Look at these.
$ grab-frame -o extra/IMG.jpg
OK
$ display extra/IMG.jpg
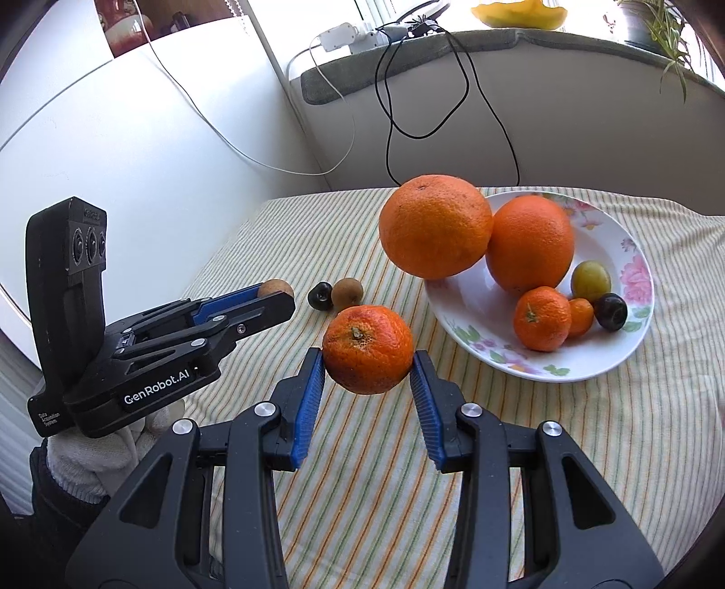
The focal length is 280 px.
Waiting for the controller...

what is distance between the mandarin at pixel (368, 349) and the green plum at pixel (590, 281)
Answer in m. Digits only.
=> 0.156
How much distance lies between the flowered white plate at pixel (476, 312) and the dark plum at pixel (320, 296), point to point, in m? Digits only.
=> 0.130
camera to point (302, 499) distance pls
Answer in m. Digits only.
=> 0.138
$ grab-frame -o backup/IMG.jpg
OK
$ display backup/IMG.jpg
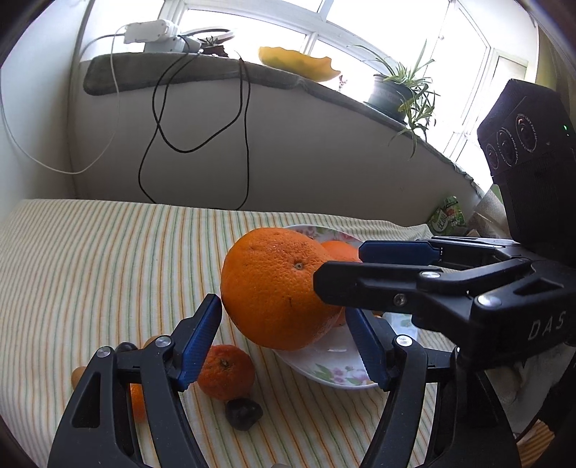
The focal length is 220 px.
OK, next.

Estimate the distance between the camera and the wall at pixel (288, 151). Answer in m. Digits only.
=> 0.453
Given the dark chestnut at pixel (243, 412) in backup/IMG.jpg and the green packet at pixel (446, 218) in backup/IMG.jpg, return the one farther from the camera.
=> green packet
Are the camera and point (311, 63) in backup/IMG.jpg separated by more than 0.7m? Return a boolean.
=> false
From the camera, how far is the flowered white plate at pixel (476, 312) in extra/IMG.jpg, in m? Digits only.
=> 0.179
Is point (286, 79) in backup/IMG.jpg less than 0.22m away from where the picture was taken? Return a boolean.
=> false
